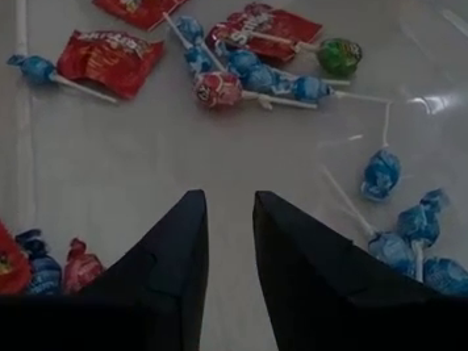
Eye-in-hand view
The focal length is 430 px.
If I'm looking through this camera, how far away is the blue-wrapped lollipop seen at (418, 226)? 22.8 cm from the camera.
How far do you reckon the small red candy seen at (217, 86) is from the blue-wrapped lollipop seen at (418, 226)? They're about 14.8 cm apart.
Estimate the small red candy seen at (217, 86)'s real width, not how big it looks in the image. About 3.2 cm, judging by the image.
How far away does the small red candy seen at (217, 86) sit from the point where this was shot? It's 29.3 cm away.
